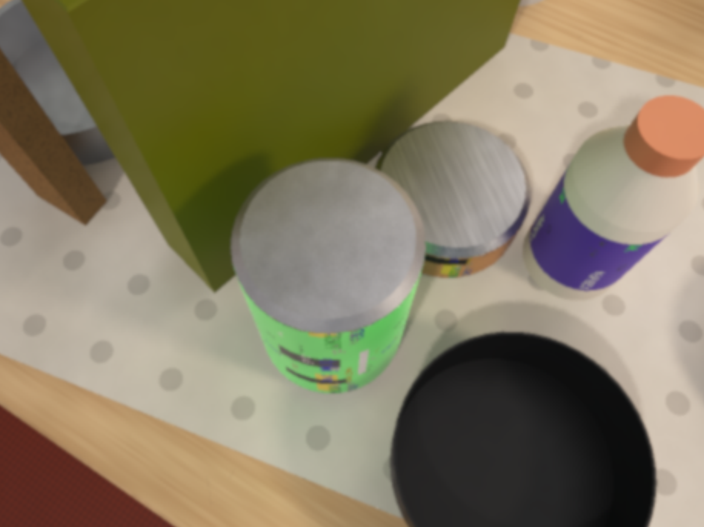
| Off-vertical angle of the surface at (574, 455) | 90 deg |
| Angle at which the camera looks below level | 66 deg |
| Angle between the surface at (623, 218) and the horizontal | 61 deg |
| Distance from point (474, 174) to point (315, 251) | 0.136 metres |
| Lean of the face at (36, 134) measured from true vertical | 0 deg |
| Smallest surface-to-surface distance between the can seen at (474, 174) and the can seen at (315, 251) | 0.015 metres |
